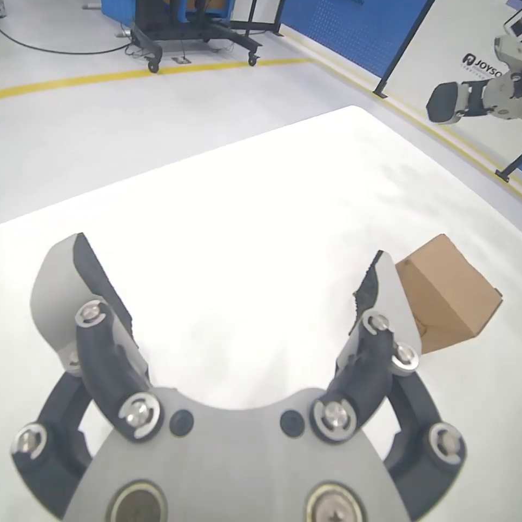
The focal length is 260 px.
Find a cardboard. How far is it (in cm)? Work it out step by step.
Location: (452, 301)
Edges: (433, 238), (467, 339)
Span in pixels = √((467 − 433)² + (339 − 238)²) = 107 px
True span ≈ 9.5 cm
Distance from the camera = focal length × true span / span in pixels = 260 × 9.5 / 107 = 23.1 cm
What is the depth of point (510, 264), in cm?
41.9
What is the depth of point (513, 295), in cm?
37.3
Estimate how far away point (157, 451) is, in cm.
5.3
